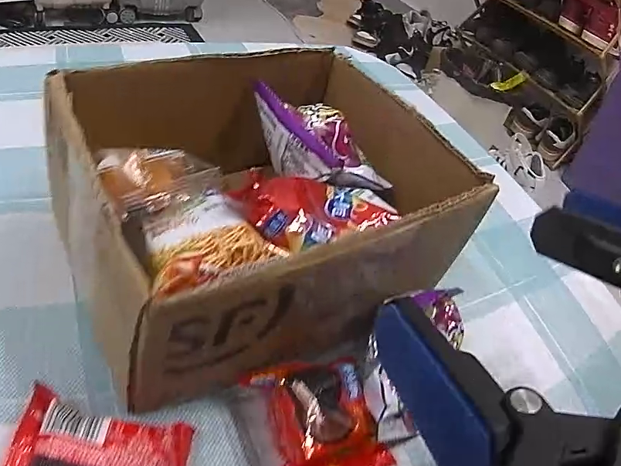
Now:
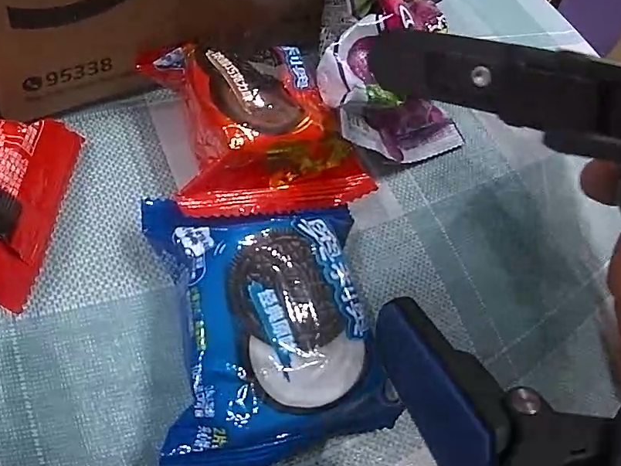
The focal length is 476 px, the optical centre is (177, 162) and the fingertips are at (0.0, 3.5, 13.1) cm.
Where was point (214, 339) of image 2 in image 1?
out of view
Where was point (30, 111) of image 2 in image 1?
[157, 408]
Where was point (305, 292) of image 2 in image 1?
out of view
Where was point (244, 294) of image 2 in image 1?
out of view
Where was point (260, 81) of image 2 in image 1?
[328, 403]
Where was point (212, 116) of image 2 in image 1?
[294, 433]
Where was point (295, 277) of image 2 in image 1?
out of view
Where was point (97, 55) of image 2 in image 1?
[211, 380]
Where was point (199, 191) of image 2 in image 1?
out of view
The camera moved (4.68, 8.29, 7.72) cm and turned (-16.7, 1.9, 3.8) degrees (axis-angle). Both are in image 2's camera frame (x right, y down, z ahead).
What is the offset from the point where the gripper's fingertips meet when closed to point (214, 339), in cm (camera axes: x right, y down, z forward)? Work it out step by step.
Match in image 1: out of view, so can't triangulate
Depth by eye ~ 12.5 cm
Right of the camera ~ 1.0 cm
Down from the camera ~ 4.9 cm
Offset = (right, down, depth) - fingertips = (1.0, 4.9, 12.5) - (0.0, 3.5, 13.1) = (1.0, 1.4, -0.6) cm
Would the fingertips close on that exact spot? maybe
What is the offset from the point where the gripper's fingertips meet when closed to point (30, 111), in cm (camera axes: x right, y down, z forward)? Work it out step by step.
Match in image 1: (157, 408)
Lens distortion: too large to triangulate
Depth by eye ~ 18.9 cm
Right of the camera ~ -6.0 cm
Down from the camera ~ -2.1 cm
Offset = (right, down, depth) - fingertips = (-6.0, -2.1, 18.9) - (0.0, 3.5, 13.1) = (-6.0, -5.6, 5.8) cm
Would the fingertips close on that exact spot? no
